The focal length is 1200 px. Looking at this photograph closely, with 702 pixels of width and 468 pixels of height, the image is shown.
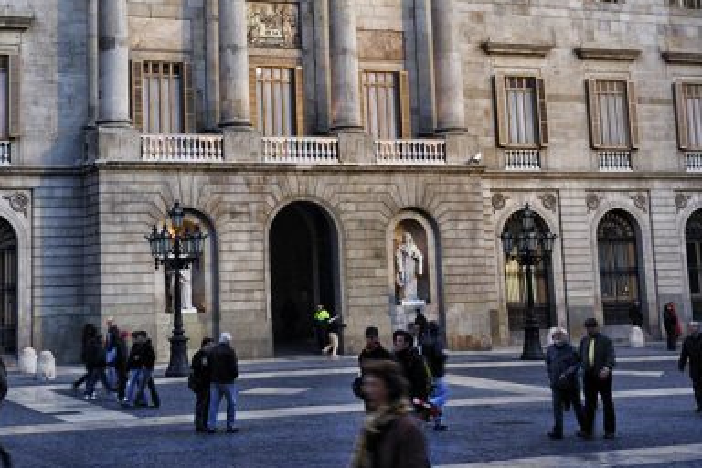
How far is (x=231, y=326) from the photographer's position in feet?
112

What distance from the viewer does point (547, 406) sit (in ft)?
70.1

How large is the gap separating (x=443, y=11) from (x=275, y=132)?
6711 millimetres

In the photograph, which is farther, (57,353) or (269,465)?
(57,353)

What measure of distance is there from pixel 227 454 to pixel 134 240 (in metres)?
17.7

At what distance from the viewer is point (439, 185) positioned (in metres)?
36.9

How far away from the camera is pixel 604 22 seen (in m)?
41.9

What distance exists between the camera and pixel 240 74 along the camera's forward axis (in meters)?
35.0

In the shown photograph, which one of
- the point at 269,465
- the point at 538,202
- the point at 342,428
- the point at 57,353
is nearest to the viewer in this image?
the point at 269,465

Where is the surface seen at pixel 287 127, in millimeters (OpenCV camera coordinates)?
(-1947, -3311, 37012)

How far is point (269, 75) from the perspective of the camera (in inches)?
1455

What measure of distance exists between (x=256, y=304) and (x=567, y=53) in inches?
576

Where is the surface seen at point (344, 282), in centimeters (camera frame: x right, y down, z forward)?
(-18, 140, 3564)

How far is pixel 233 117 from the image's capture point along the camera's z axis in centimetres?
3477

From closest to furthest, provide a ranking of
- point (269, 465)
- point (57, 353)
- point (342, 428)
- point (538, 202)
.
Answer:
point (269, 465) < point (342, 428) < point (57, 353) < point (538, 202)

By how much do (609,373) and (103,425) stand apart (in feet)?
27.7

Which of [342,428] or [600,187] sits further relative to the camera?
[600,187]

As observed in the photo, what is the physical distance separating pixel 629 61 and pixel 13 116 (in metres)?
21.3

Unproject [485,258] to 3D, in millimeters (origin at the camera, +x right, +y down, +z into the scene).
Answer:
(4177, 744, 37523)

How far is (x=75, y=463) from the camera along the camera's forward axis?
1564 cm

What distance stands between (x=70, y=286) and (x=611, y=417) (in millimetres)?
20952

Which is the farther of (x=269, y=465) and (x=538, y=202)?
(x=538, y=202)

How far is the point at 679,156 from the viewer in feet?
140
